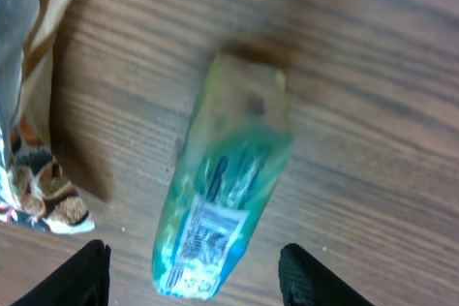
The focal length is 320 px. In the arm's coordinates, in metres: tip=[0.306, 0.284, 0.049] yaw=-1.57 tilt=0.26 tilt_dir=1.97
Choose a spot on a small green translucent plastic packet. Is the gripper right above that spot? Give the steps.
Small green translucent plastic packet: at (237, 147)
Where the gripper would land: (206, 247)
Error right in the image ≈ 0.008 m
Error up in the image ≈ 0.037 m
Image right, in the arm's axes = (cos(yaw), sin(yaw)) = (cos(-1.57), sin(-1.57)) = (0.001, -1.000)
Image up, in the arm's axes = (-sin(yaw), cos(yaw)) = (1.000, 0.001)
Move = error right × image right + error up × image up = 0.008 × (0.001, -1.000) + 0.037 × (1.000, 0.001) = (0.037, -0.008) m
Target = tip + move = (0.306, 0.284) + (0.037, -0.008) = (0.343, 0.276) m
Length of the move = √(0.037² + (-0.008)²) = 0.038 m
Lined up (within 0.02 m)? 0.038 ≥ 0.02, so no
